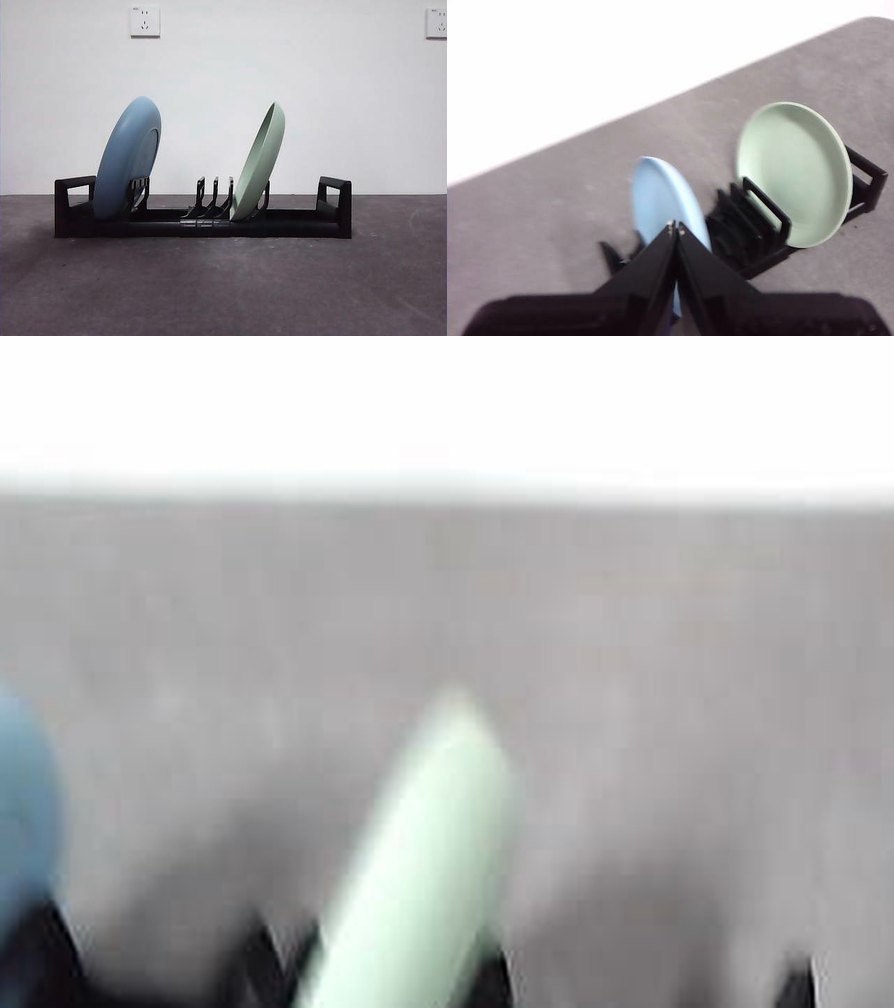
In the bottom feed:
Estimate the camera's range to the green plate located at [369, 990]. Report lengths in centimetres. The distance from the camera to the green plate located at [369, 990] is 36.2 centimetres.
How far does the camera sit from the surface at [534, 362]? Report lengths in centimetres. The depth of the surface at [534, 362] is 83.6 centimetres.
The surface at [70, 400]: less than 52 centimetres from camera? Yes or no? no
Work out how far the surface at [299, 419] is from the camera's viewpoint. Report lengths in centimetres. The camera sees the surface at [299, 419] at a depth of 91.6 centimetres.
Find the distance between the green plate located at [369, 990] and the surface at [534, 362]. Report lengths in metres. Between the green plate located at [369, 990] and the surface at [534, 362], the distance is 0.543 metres.
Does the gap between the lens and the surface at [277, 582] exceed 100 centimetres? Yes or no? no
